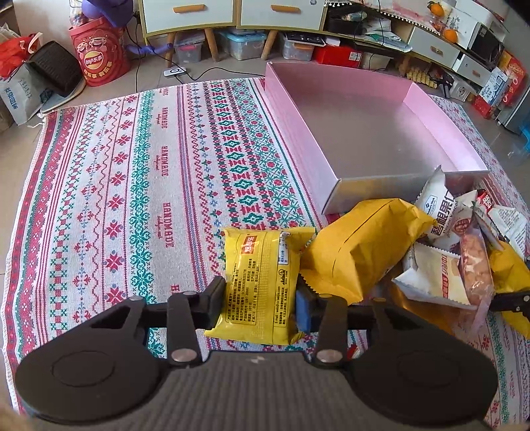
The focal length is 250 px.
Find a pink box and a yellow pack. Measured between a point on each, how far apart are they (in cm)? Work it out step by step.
Pink box: pixel (363, 135), depth: about 26.3 cm
Yellow pack: pixel (262, 259), depth: about 13.4 cm
Offset across the image: about 17.9 cm
Depth offset = 26.3 - 13.4 = 12.9 cm
Total distance = sqrt(offset across the image^2 + depth offset^2) = sqrt(17.9^2 + 12.9^2) = 22.1 cm
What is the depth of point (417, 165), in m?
0.250
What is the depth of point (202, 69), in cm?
90.5
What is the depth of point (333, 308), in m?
0.088
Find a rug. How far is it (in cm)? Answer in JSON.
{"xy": [135, 184], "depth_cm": 20.2}
